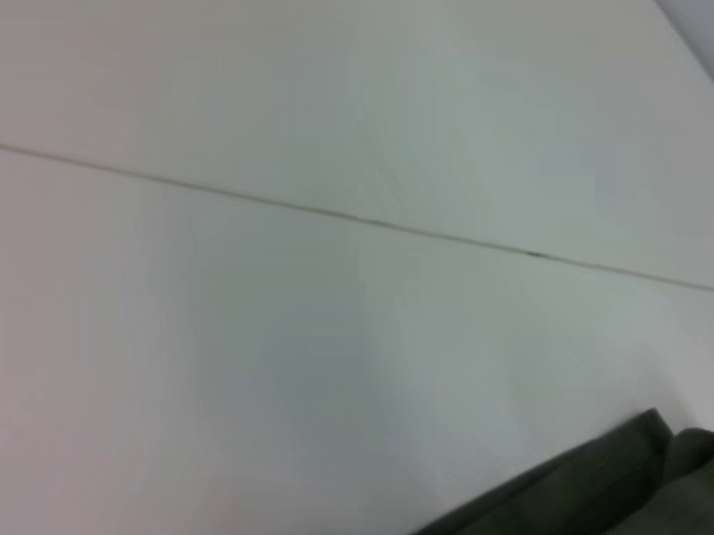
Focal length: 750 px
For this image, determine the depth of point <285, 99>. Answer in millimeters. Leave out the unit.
374

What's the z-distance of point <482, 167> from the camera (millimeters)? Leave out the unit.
443

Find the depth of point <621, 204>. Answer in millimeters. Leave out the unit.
520

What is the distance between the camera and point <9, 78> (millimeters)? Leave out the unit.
283

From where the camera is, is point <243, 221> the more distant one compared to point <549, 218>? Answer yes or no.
No

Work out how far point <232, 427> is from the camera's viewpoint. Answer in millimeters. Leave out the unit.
245

